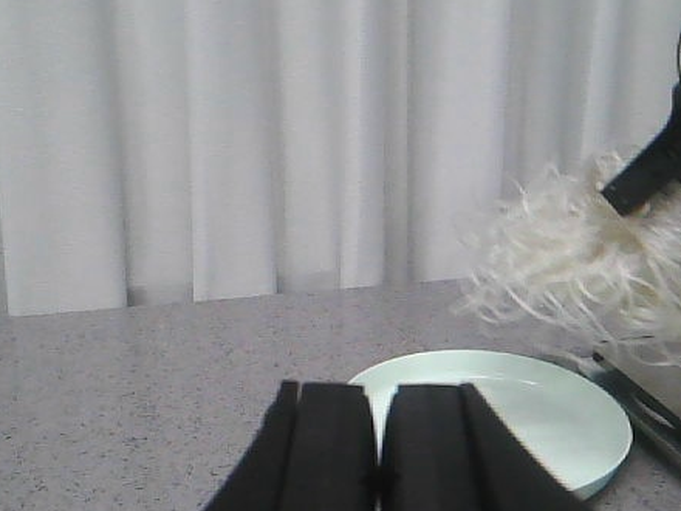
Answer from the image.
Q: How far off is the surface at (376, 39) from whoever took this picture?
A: 720 mm
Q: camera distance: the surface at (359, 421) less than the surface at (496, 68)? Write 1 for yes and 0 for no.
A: 1
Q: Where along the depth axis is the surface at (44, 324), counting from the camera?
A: 692 mm
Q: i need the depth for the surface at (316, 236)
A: 778 mm
